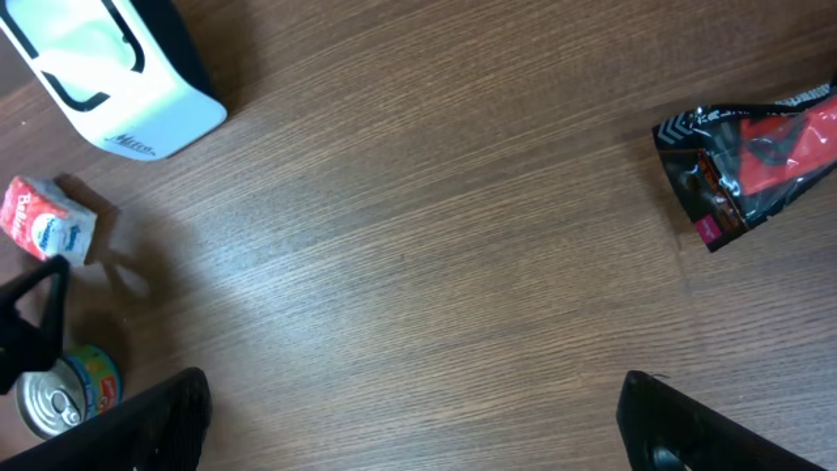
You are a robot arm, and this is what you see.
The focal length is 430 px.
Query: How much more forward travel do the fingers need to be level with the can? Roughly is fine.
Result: 18 cm.
